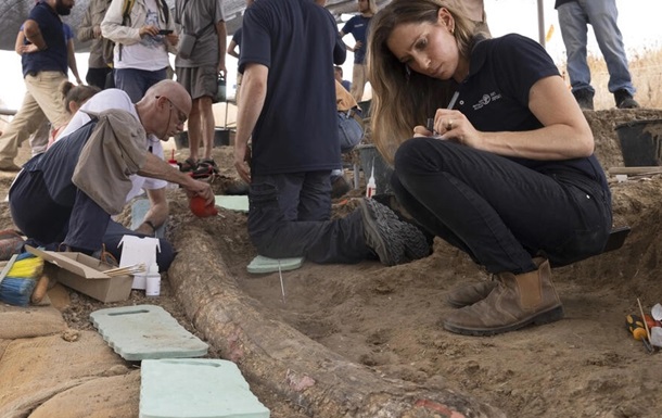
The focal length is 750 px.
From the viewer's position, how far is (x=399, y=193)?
106 inches

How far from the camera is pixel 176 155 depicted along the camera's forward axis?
793cm

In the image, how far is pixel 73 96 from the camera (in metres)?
4.61

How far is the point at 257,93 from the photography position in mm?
3623

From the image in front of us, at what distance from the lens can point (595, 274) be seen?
9.70ft

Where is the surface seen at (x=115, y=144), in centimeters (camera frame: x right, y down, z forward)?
(-94, -28, 327)

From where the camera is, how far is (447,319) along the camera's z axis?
97.3 inches

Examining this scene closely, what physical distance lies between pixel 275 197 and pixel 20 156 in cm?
612

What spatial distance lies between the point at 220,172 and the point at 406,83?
401 centimetres

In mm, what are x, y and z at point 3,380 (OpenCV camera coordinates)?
(-983, 515, 2244)

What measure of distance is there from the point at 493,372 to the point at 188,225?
240cm

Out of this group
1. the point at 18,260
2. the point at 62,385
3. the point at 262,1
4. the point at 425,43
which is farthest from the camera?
the point at 262,1

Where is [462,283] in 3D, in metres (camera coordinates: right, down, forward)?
(0.54, 0.31, 3.09)

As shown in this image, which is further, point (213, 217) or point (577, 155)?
point (213, 217)

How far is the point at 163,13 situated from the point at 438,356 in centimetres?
395

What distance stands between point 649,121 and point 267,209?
2450 millimetres

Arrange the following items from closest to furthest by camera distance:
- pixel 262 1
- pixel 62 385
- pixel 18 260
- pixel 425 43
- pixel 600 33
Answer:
pixel 62 385, pixel 425 43, pixel 18 260, pixel 262 1, pixel 600 33

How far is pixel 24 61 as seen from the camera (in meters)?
6.21

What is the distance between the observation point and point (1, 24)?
845cm

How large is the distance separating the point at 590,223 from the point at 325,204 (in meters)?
1.86

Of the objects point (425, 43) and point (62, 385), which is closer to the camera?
point (62, 385)

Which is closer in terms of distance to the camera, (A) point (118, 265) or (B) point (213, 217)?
(A) point (118, 265)

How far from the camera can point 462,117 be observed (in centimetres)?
236
